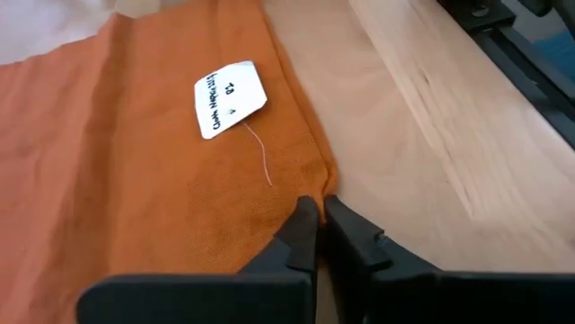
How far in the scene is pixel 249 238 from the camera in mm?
98

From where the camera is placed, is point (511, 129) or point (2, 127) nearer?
point (511, 129)

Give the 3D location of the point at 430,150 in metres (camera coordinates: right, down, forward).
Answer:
(0.046, -0.004, 0.094)

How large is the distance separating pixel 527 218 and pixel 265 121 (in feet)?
0.300

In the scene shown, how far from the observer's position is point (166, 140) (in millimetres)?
130

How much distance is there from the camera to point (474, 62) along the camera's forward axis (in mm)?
107

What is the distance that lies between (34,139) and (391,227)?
17.9 centimetres

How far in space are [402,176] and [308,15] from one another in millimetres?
98

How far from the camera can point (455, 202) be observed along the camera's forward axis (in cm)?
8.4

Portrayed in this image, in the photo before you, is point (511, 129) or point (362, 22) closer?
point (511, 129)

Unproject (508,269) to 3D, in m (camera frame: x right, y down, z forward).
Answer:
(0.056, 0.027, 0.074)

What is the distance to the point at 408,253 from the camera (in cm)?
6.5

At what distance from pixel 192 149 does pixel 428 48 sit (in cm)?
10.5

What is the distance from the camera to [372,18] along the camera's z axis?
13.2 centimetres

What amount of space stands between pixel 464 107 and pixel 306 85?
0.059 metres

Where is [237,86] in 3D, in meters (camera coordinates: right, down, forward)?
(-0.023, -0.035, 0.130)

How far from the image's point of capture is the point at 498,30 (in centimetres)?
11.2

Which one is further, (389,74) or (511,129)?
(389,74)

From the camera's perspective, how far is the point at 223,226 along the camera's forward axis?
0.102 meters

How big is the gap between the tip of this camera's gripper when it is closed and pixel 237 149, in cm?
4.0

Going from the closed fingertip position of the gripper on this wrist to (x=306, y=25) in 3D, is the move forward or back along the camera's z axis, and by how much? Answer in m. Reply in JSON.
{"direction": "forward", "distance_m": 0.031}

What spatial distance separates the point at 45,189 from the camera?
129 millimetres

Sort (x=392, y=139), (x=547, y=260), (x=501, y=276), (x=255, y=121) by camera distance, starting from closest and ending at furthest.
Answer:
(x=501, y=276), (x=547, y=260), (x=392, y=139), (x=255, y=121)

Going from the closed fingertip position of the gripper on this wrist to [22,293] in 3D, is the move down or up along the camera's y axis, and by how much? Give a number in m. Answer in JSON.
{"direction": "down", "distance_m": 0.027}

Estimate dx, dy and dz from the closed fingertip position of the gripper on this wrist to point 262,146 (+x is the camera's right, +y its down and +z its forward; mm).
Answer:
(-21, -26, 5)

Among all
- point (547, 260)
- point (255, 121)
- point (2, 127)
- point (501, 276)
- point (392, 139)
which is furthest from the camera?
point (2, 127)

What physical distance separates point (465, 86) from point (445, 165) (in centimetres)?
3.3
